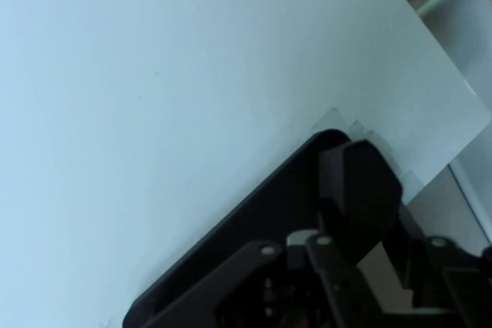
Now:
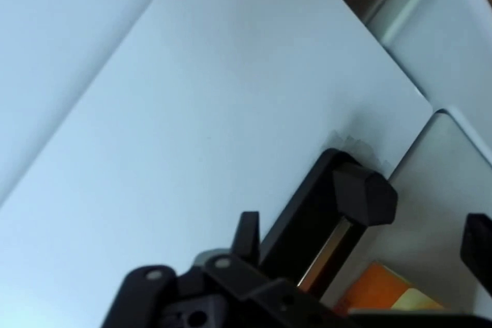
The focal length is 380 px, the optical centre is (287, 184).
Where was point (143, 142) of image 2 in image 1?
[57, 79]
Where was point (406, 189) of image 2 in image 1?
hidden
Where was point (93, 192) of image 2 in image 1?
out of view
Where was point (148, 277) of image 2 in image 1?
on the gripper
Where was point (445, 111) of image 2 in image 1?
hidden
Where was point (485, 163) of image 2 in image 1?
[475, 220]
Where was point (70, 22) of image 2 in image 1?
out of view
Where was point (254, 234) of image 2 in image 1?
on the gripper
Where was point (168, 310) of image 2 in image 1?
on the gripper
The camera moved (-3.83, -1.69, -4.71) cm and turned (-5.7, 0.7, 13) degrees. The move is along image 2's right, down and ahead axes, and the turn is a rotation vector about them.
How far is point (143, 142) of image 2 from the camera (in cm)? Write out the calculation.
Same point in image 1: (57, 79)
Lens distortion: small
Corrected for the turn = (57, 79) rotated by (5.7, -0.7, -13) degrees = (22, 94)
Parallax in x = 22 - 143 = -121 px
Pixels from centre = 22 - 287 = -265 px
Depth = (focal length * move right - pixels from centre * move ahead) / parallax = (380 * (-3.83) - (-265) * (-4.71)) / (-121) = (-1455.4 - 1248.15) / (-121) = -2703.55 / (-121) = 22.3 cm
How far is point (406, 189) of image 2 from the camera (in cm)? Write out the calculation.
Same point in image 1: hidden, so can't triangulate
Depth by eye ~ 32.5 cm
